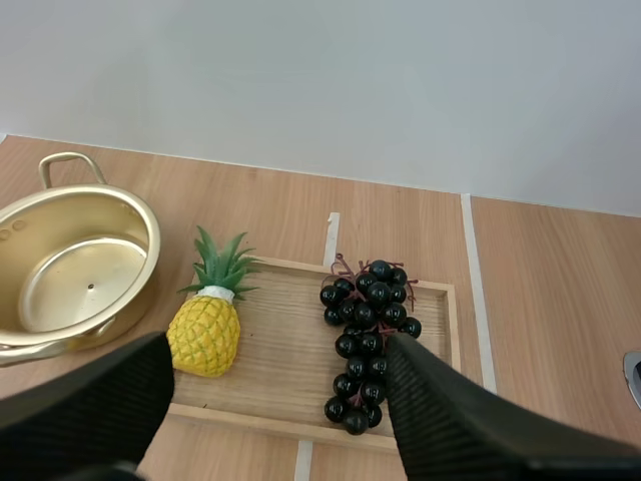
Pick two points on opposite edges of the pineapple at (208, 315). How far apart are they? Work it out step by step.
Real size ≈ 12.1 cm
Endpoints: (193, 372), (230, 241)
Apparent size = √((230 - 193)² + (372 - 241)²) = 136 px
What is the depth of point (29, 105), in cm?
46.6
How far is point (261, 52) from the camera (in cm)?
37.4
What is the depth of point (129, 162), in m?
0.50
